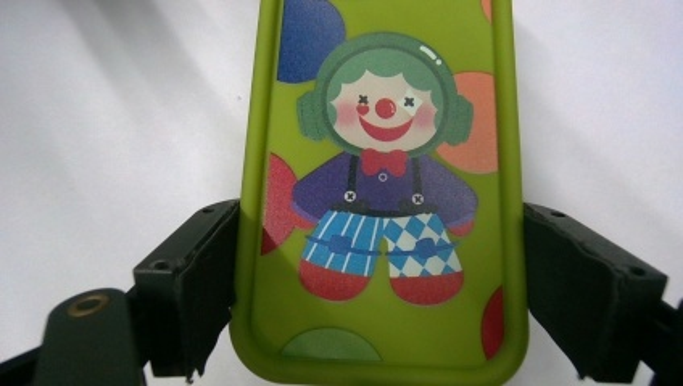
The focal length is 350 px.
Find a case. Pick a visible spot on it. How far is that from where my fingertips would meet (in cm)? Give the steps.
Where the fingertips would meet: at (368, 213), depth ~ 11.2 cm
Case: at (380, 275), depth ~ 7.9 cm
Ahead = object depth - fingertip depth = 7.9 - 11.2 = -3.3 cm
Right of the fingertips ~ 0.0 cm
Down from the fingertips ~ 1.2 cm
Total distance = sqrt(ahead**2 + right**2 + down**2) = sqrt((-3.3)**2 + 0.0**2 + 1.2**2) = 3.5 cm
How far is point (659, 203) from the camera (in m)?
0.128
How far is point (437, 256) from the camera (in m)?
0.079
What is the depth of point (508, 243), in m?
0.079
